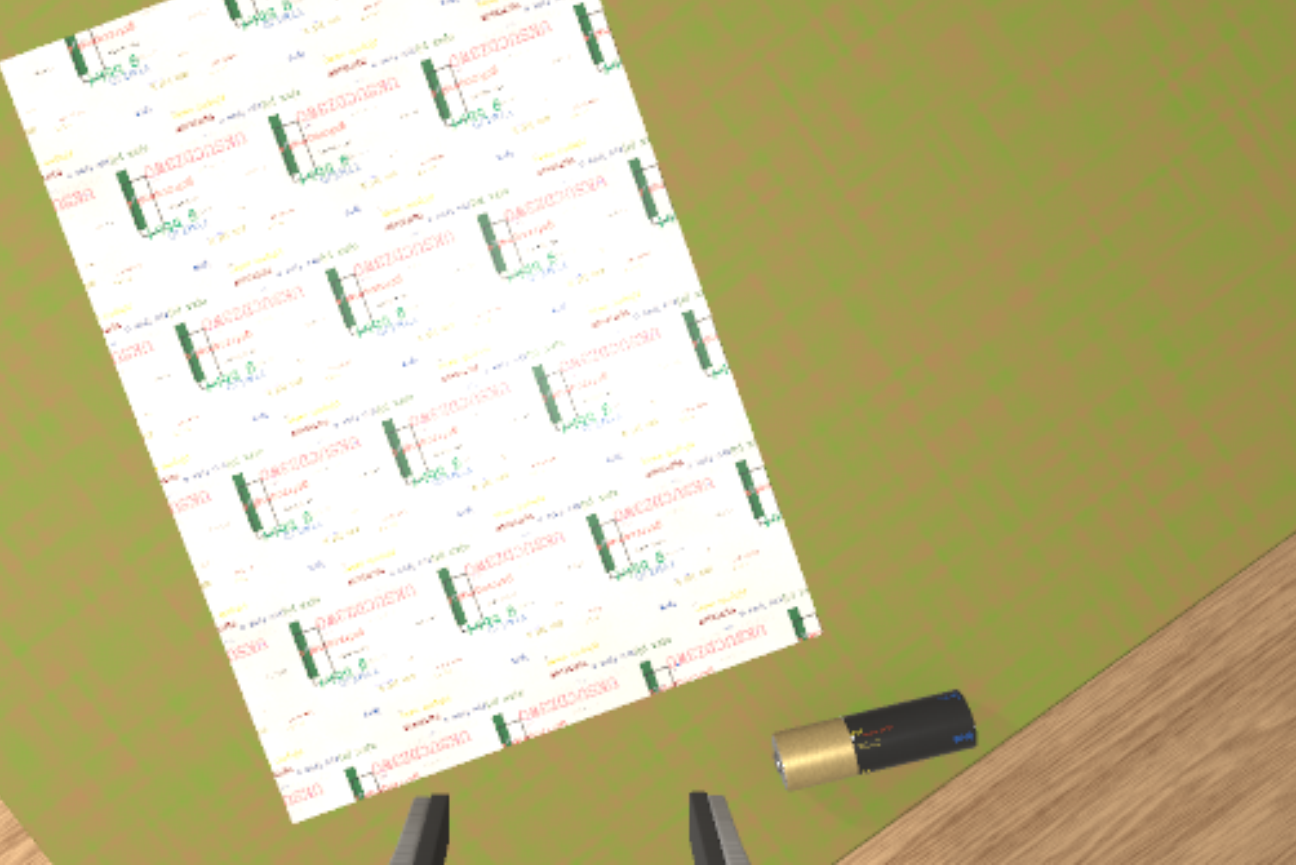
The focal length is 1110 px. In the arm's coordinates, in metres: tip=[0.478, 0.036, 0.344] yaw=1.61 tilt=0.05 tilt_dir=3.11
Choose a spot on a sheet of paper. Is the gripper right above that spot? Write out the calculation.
Sheet of paper: pixel (414, 349)
Spot straight below the gripper: (566, 506)
Gap right in the picture ≈ -0.055 m
Gap up in the picture ≈ 0.058 m
Picture right, in the arm's axes = (cos(yaw), sin(yaw)) = (cos(1.61), sin(1.61)) = (-0.039, 0.999)
Picture up, in the arm's axes = (-sin(yaw), cos(yaw)) = (-0.999, -0.039)
Move = gap right · picture right + gap up · picture up = -0.055 · (-0.039, 0.999) + 0.058 · (-0.999, -0.039) = (-0.056, -0.057) m
Goal = tip + move = (0.478, 0.036) + (-0.056, -0.057) = (0.422, -0.021) m
Length of the move = √((-0.056)² + (-0.057)²) = 0.080 m
Lined up (within 0.02 m)? 0.080 ≥ 0.02, so no
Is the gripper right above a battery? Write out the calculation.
Battery: pixel (873, 739)
Spot straight below the gripper: (566, 506)
Gap right in the picture ≈ 0.109 m
Gap up in the picture ≈ -0.081 m
Picture right, in the arm's axes = (cos(yaw), sin(yaw)) = (cos(1.61), sin(1.61)) = (-0.039, 0.999)
Picture up, in the arm's axes = (-sin(yaw), cos(yaw)) = (-0.999, -0.039)
Move = gap right · picture right + gap up · picture up = 0.109 · (-0.039, 0.999) + (-0.081) · (-0.999, -0.039) = (0.077, 0.112) m
Goal = tip + move = (0.478, 0.036) + (0.077, 0.112) = (0.555, 0.148) m
Length of the move = √(0.077² + 0.112²) = 0.136 m
Lined up (within 0.02 m)? 0.136 ≥ 0.02, so no
